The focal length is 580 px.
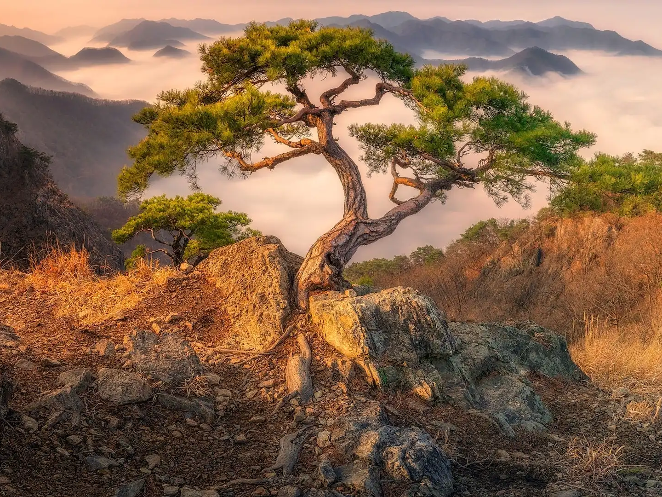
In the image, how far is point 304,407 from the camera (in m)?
4.78

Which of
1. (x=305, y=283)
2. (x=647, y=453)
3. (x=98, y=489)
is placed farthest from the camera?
(x=305, y=283)

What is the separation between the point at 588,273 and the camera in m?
27.6

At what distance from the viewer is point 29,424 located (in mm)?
3941

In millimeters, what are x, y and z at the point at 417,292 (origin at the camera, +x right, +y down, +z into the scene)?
(931, 471, 6196)

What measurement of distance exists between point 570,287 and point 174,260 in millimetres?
21790

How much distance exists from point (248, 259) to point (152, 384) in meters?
1.97

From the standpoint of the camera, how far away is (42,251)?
8139 mm

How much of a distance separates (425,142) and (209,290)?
295 centimetres

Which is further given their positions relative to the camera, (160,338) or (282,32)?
(282,32)

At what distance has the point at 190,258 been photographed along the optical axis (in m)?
14.3

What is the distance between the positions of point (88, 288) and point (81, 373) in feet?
6.69

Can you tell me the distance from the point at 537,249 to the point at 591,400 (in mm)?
27493

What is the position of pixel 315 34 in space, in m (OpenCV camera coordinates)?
(-0.19, -2.63, 7.11)

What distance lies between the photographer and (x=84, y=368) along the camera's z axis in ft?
15.5

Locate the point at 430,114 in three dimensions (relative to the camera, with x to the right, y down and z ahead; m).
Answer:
(1.12, -1.50, 6.49)

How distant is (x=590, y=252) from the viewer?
29575 millimetres

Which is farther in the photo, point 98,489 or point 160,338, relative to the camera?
point 160,338

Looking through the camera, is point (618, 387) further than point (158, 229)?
No

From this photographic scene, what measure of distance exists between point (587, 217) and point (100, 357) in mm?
30346

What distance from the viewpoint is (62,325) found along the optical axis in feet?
18.6

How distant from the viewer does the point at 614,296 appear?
24316 mm

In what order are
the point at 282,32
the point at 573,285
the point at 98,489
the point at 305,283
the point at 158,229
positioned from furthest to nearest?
the point at 573,285
the point at 158,229
the point at 282,32
the point at 305,283
the point at 98,489
